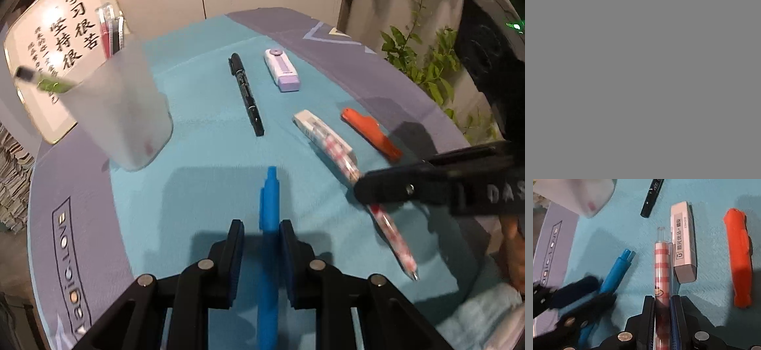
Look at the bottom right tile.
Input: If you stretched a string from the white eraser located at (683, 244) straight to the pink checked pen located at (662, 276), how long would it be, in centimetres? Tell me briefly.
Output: It comes to 2.9 cm.
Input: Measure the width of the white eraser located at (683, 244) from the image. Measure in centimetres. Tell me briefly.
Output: Roughly 1.7 cm.
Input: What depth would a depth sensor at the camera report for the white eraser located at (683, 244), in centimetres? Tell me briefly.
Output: About 13.3 cm from the camera.
